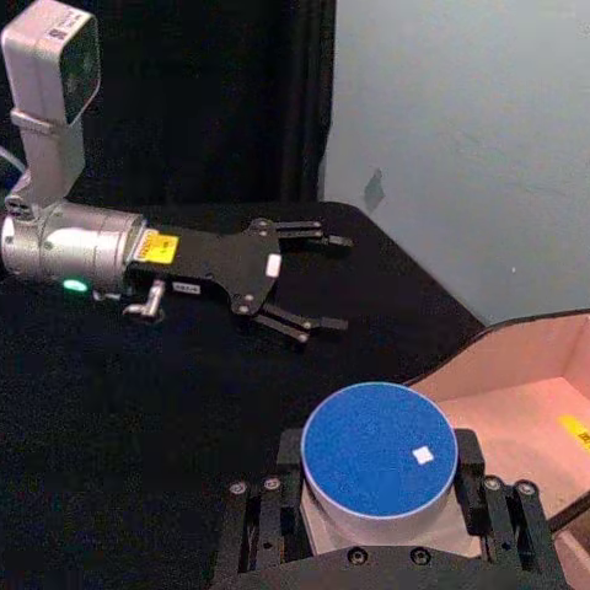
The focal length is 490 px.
Jaw opening for the blue lid (centimetres)? Digits only.

4.6

Guess how far the blue lid is from the lens. (in centimetres) Digits only.

14.5

